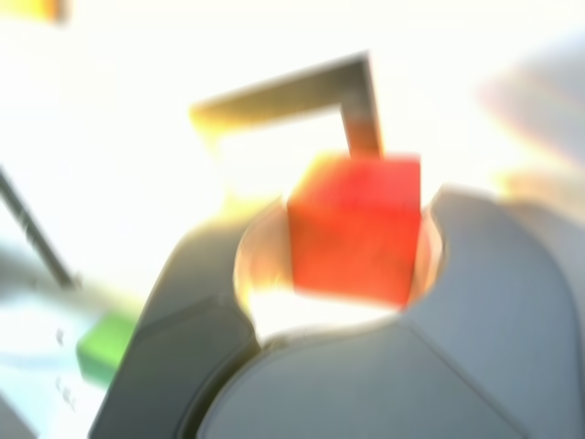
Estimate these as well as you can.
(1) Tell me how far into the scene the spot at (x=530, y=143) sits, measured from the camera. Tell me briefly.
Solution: The camera depth at the spot at (x=530, y=143) is 14.0 cm.
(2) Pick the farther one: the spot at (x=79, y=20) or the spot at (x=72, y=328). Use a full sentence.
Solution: Seen from the camera, of the spot at (x=79, y=20) and the spot at (x=72, y=328) the further one is the spot at (x=72, y=328).
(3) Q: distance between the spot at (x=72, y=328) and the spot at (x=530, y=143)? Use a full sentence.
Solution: The estimated distance from the spot at (x=530, y=143) to the spot at (x=72, y=328) is 38.4 cm.
